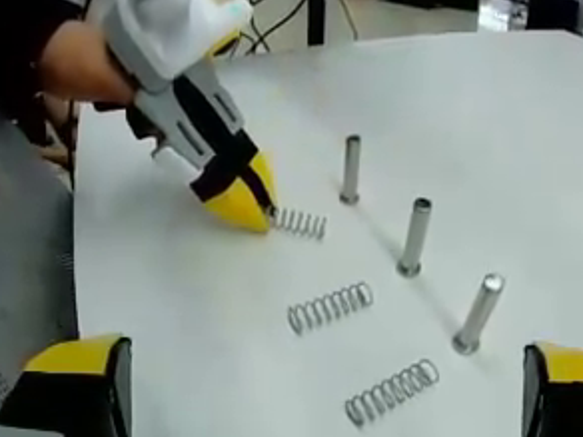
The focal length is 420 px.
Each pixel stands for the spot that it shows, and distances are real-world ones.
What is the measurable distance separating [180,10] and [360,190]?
214mm

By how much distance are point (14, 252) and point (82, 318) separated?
0.07 m

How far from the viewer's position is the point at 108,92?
0.803 ft

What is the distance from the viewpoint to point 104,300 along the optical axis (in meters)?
0.27

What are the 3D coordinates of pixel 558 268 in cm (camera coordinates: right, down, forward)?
(20.0, 4.4, 27.5)

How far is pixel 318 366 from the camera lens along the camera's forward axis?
9.08 inches

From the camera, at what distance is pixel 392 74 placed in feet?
1.89

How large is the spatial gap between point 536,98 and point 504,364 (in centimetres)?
46.1

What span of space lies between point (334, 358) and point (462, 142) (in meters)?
0.29

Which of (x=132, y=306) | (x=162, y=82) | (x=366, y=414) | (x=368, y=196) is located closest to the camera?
(x=366, y=414)

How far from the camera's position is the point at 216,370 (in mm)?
229

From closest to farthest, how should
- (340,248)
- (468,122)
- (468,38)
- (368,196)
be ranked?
(340,248) → (368,196) → (468,122) → (468,38)

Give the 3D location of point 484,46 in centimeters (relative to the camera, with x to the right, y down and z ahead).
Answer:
(37.7, -33.0, 71.7)

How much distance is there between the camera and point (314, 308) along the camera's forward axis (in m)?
0.26

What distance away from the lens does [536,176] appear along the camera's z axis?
370mm

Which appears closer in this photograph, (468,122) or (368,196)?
(368,196)

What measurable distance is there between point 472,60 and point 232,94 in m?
0.42

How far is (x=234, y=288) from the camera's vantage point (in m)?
0.28

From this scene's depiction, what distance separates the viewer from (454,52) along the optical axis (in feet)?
2.21

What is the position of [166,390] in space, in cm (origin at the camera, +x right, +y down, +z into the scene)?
(-7.0, 9.7, 21.7)

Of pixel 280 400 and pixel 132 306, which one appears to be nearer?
pixel 280 400

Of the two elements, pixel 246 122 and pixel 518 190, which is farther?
pixel 246 122

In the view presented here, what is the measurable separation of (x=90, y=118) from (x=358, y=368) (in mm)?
438
